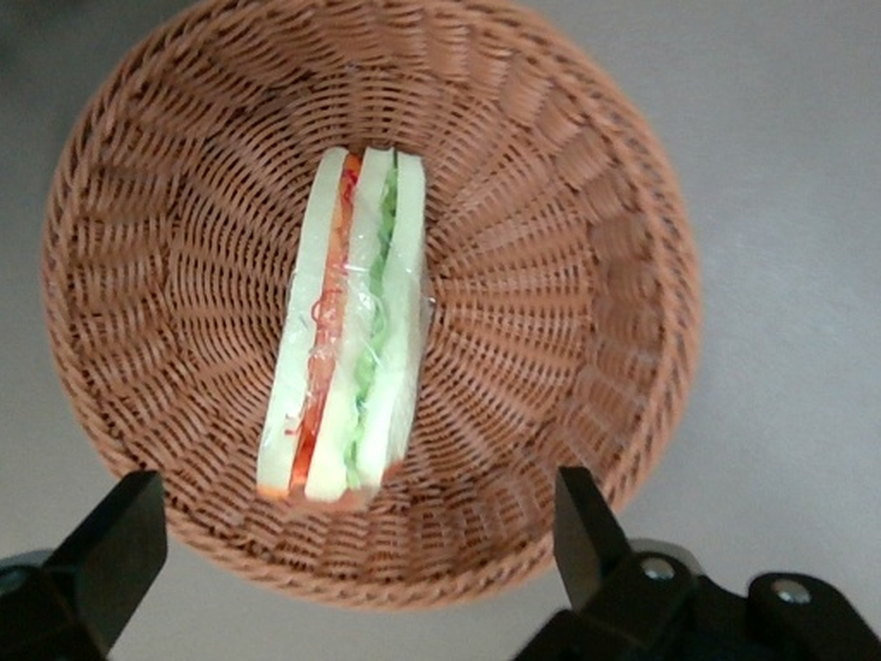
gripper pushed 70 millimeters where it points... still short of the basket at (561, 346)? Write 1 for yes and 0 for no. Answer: 1
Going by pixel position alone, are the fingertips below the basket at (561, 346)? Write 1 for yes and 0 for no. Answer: 1.
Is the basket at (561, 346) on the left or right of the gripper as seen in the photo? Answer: Right.
